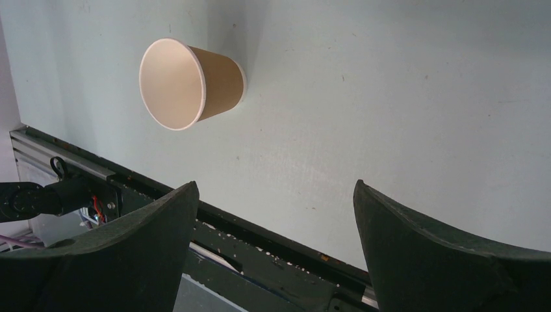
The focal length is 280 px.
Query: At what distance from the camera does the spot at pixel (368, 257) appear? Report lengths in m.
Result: Maybe 0.125 meters.
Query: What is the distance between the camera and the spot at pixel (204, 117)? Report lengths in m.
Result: Maybe 0.282 meters.
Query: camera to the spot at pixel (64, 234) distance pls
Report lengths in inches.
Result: About 26.6 inches from the camera.
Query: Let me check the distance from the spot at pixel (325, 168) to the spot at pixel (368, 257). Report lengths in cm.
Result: The distance is about 19.7 centimeters.
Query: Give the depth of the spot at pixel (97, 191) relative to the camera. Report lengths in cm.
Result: Its depth is about 53.7 centimeters.
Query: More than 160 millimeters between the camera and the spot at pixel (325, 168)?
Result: Yes
